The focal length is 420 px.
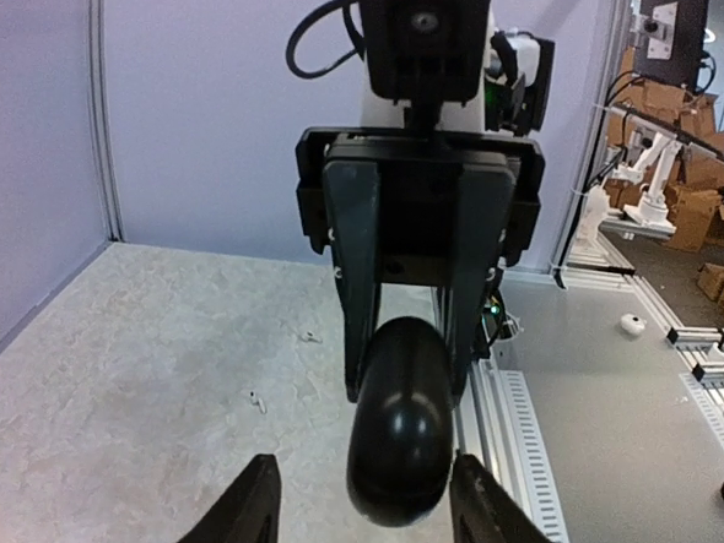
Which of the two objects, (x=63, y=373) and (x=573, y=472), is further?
(x=63, y=373)

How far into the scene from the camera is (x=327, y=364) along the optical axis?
59.1 centimetres

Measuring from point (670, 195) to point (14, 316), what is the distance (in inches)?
170.30

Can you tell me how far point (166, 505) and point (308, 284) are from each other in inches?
18.47

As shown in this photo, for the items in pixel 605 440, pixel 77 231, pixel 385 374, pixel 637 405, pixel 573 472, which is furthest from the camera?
pixel 77 231

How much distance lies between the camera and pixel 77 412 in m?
0.447

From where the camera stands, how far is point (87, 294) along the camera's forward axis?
66.5 centimetres

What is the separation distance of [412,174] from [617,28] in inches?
30.01

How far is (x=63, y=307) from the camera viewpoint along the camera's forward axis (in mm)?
622

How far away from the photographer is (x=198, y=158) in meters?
0.796

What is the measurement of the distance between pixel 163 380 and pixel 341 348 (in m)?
0.267

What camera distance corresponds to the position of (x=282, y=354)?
1.972 feet

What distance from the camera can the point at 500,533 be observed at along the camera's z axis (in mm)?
62

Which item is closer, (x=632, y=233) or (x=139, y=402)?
(x=139, y=402)

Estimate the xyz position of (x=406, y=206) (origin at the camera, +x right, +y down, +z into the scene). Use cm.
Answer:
(1.8, -2.6, 16.7)

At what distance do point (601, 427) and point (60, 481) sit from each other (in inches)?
27.85

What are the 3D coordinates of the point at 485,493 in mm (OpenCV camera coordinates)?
(25, 45, 74)

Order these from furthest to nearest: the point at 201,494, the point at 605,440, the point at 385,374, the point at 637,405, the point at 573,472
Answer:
the point at 637,405 → the point at 605,440 → the point at 573,472 → the point at 201,494 → the point at 385,374

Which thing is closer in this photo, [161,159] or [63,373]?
[63,373]

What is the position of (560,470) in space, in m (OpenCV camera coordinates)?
(0.248, 0.252, 0.446)

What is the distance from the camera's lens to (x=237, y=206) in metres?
0.841

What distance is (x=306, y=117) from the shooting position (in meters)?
0.743

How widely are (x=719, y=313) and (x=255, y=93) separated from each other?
10.551 feet
